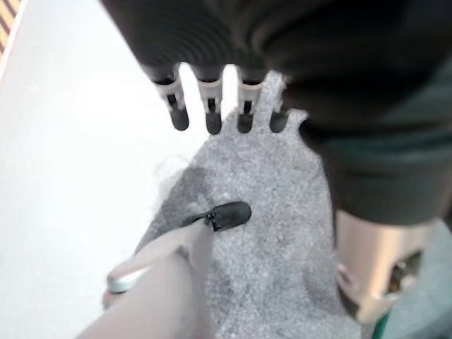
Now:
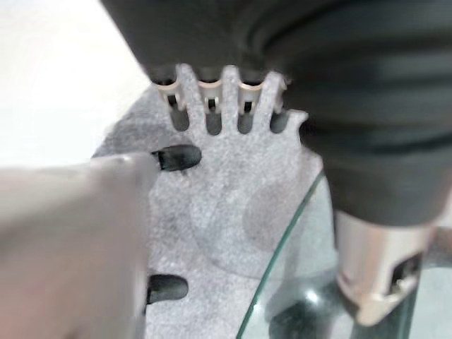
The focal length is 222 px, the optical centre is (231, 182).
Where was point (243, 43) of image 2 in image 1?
on the gripper
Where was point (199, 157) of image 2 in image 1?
[249, 213]
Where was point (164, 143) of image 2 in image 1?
[213, 202]
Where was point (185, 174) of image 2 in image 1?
[236, 232]
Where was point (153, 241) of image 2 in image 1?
[211, 309]
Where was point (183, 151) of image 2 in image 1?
[232, 209]
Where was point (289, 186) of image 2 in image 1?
hidden
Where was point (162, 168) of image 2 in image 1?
[214, 229]
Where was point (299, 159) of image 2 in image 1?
hidden
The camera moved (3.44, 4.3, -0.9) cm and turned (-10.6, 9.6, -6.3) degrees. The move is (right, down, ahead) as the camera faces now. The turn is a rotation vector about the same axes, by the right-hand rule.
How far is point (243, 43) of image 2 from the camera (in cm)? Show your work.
Match in image 1: it moves with the camera, so can't triangulate
Depth ≈ 5.4 cm
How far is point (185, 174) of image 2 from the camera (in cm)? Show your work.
Match in image 1: (236, 232)
Lens distortion: small
Corrected for the turn = (236, 232) rotated by (10.6, -9.6, 6.3) degrees = (196, 189)
Disparity in y = 189 − 174 = 15 px
Pixels from centre = 189 − 182 = 7 px
Depth = (focal length × move down − pixels from centre × move ahead) ÷ disparity = (222 × 4.3 − 7 × (-0.9)) ÷ 15 = (954.6 − (-6.3)) ÷ 15 = 960.9 ÷ 15 = 64.1 cm
